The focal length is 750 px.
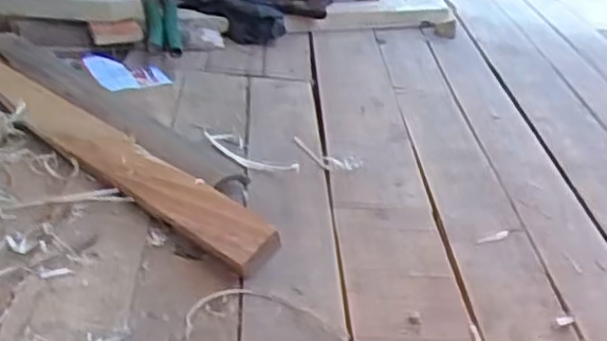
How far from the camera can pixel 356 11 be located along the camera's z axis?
1.357 metres

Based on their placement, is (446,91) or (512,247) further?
(446,91)

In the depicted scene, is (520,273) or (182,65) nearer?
(520,273)

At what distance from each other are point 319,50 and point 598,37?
62.1 centimetres

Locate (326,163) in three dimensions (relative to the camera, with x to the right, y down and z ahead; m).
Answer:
(0.026, -0.008, 0.868)

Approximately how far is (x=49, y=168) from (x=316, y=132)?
0.323 m

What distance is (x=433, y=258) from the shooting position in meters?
0.730

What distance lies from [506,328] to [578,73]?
2.386ft

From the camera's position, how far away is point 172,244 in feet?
2.304

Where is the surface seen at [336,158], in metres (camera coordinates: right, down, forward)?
(0.039, -0.014, 0.882)

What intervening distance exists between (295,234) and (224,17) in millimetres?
620

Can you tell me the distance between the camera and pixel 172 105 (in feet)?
3.236

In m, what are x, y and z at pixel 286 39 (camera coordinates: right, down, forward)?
(-0.029, -0.214, 1.240)

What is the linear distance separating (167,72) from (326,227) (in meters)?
0.467

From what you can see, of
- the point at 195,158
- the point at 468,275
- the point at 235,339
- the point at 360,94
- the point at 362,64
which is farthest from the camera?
the point at 362,64

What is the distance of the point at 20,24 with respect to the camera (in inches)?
45.09

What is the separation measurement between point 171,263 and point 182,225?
0.036 m

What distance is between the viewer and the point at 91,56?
1100 mm

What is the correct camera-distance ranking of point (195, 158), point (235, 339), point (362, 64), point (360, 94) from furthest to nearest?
1. point (362, 64)
2. point (360, 94)
3. point (195, 158)
4. point (235, 339)

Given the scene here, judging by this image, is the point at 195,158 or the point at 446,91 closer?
the point at 195,158

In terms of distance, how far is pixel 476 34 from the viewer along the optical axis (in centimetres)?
141.1

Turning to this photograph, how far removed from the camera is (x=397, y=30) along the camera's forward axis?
1.358 metres

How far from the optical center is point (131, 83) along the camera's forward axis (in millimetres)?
1042
